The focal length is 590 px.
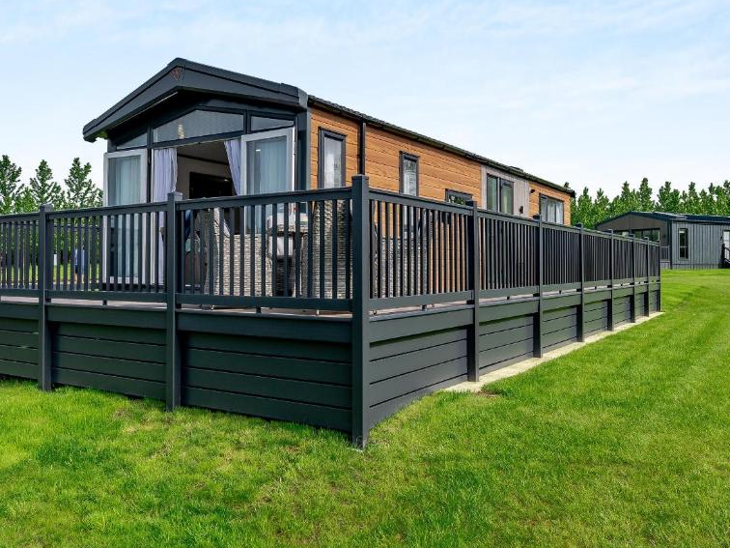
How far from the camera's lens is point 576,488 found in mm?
3322

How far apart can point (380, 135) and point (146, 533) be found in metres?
6.80

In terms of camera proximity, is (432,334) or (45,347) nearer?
(432,334)

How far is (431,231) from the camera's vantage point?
16.1ft

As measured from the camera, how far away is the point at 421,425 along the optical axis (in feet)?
14.0

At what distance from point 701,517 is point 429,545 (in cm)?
135

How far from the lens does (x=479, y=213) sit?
5691 millimetres

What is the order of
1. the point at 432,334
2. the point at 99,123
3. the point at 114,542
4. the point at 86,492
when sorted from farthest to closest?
the point at 99,123 → the point at 432,334 → the point at 86,492 → the point at 114,542

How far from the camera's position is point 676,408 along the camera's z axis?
4.76m

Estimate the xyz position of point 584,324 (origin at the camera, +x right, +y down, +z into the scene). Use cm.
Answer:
(317, 71, 867)

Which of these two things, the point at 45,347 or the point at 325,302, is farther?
the point at 45,347

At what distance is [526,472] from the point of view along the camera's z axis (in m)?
3.53

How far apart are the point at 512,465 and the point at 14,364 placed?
5420 millimetres

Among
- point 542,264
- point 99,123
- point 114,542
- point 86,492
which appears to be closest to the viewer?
point 114,542

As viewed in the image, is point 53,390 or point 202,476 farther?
point 53,390

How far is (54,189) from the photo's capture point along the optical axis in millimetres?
56924

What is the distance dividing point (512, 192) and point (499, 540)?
11476 millimetres

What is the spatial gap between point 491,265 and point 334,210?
2351 millimetres

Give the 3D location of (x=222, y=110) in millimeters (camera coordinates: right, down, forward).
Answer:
(-1923, -2207, 7854)

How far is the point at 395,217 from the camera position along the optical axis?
4.45m

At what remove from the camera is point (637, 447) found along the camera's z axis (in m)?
3.89

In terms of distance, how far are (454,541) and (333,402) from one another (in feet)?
5.15

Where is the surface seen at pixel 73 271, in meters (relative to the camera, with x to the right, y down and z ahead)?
(-2.85, -0.03, 5.75)
